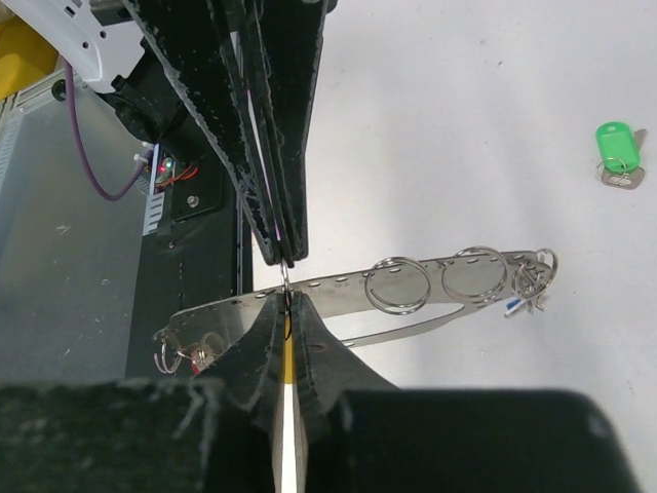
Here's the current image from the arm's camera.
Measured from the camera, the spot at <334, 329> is 38.2 cm away.
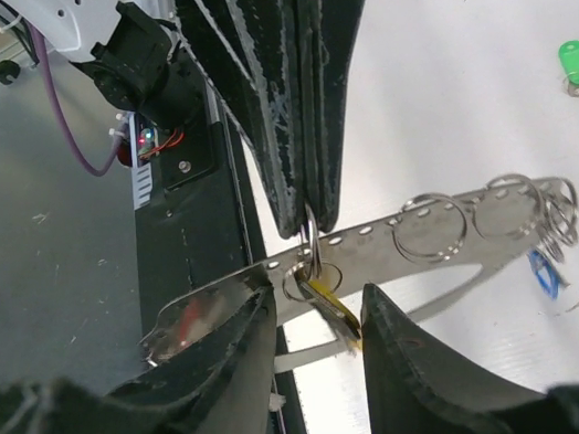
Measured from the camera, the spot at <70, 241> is 60.6 cm away.
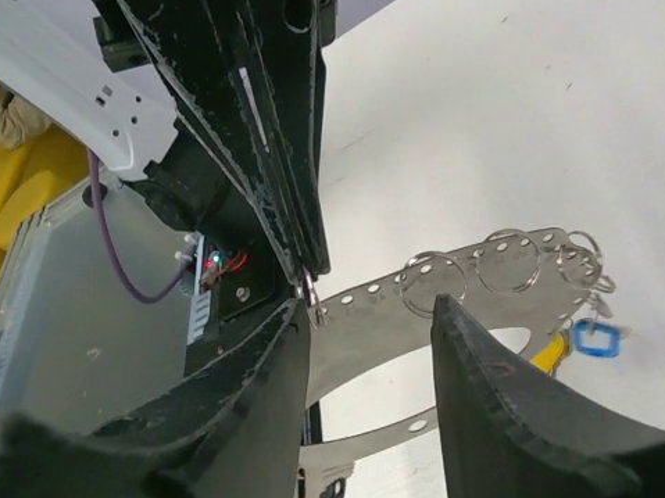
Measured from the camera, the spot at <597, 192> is 41.3 cm away.
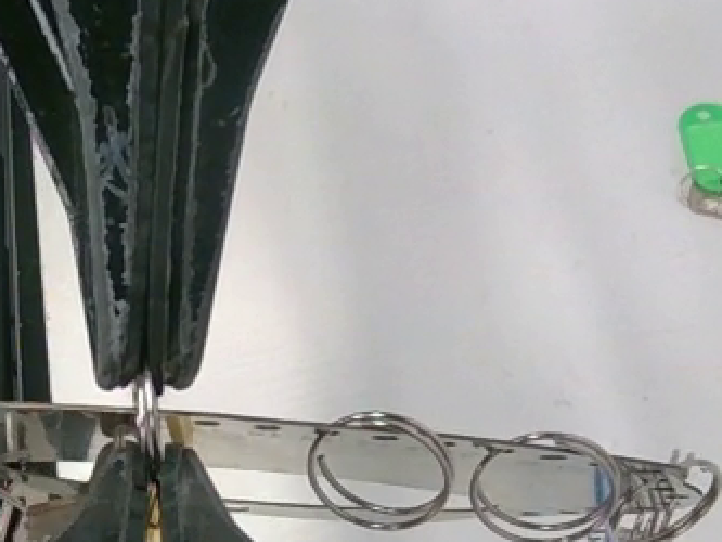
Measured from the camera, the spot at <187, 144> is 11.8 cm away.
